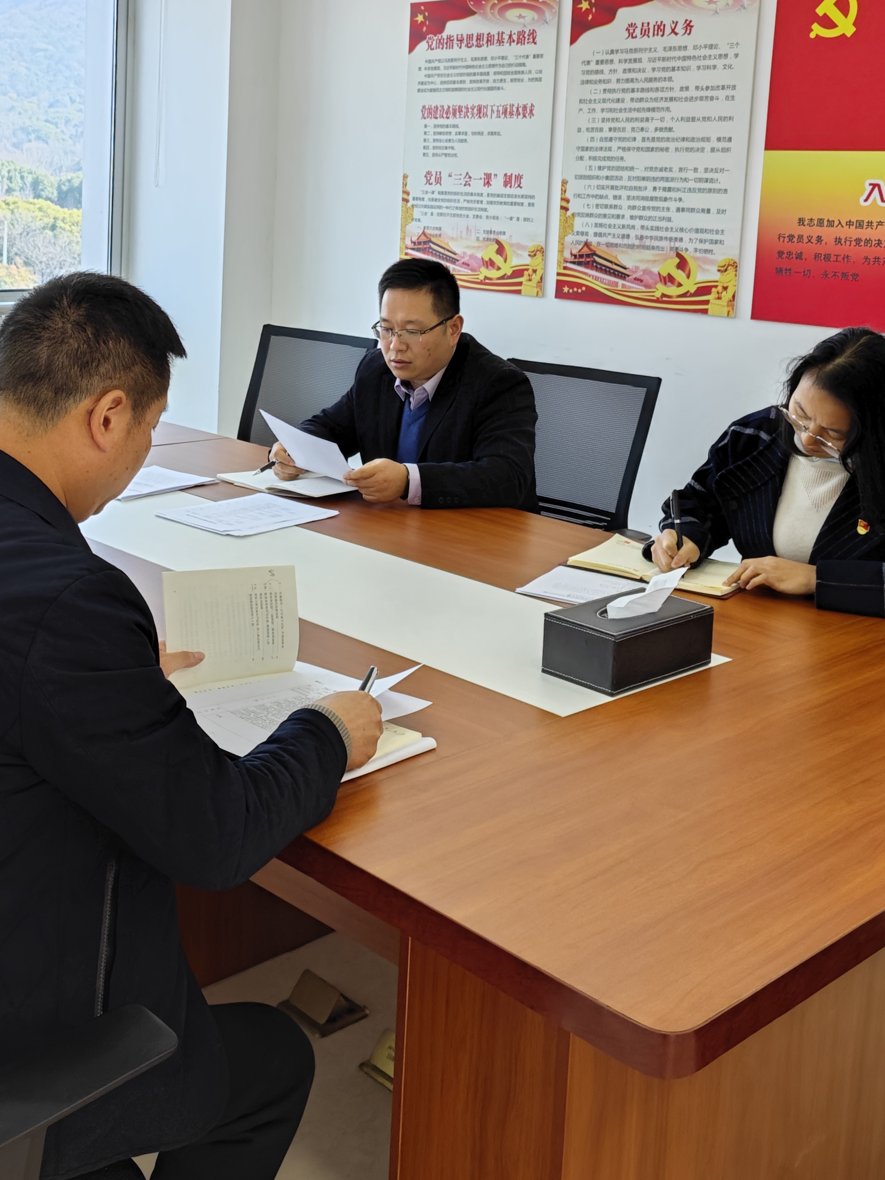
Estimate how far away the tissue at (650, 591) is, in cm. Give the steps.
Edges: (609, 618), (690, 569)
True span ≈ 13.1 cm
Span in pixels = √((690 − 609)² + (618 − 569)²) = 95 px
Focal length ≈ 1440 px
Distance from the camera = focal length × true span ÷ span in pixels = 1440 × 13.1 ÷ 95 = 198.6 cm
